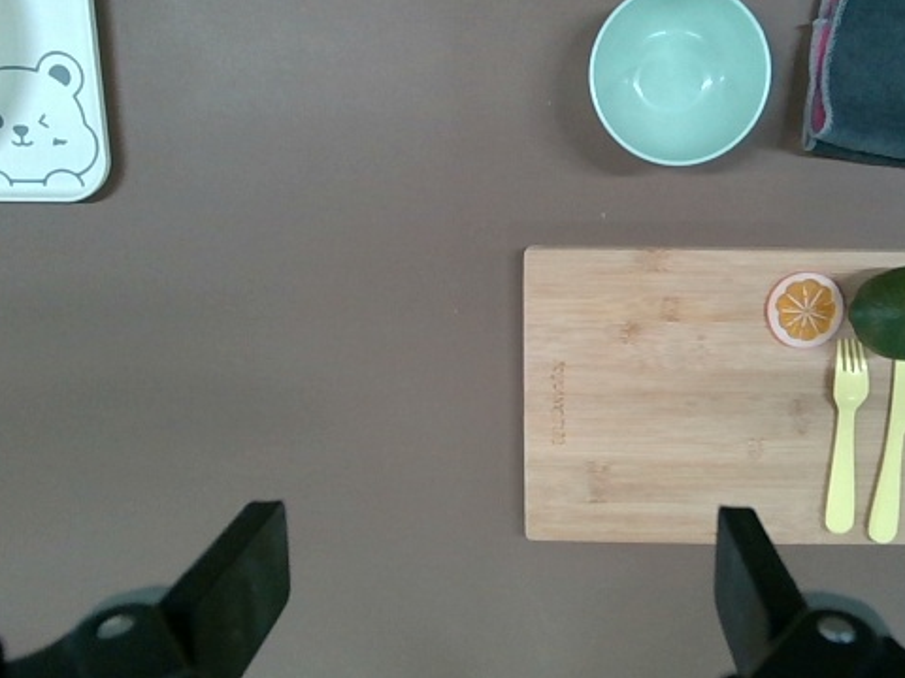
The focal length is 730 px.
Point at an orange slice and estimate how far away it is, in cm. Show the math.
Pixel: (806, 307)
Opposite edges: (806, 272), (806, 347)
Apparent span = 347 − 272 = 75 px
True span ≈ 5.7 cm
Distance = focal length × true span ÷ apparent span = 730 × 5.7 ÷ 75 = 55.5 cm
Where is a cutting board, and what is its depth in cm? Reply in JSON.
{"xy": [668, 411], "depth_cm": 56.7}
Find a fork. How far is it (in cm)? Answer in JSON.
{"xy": [851, 379], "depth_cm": 54.7}
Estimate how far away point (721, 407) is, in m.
0.564
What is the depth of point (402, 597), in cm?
61.4
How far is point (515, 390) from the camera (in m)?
0.580
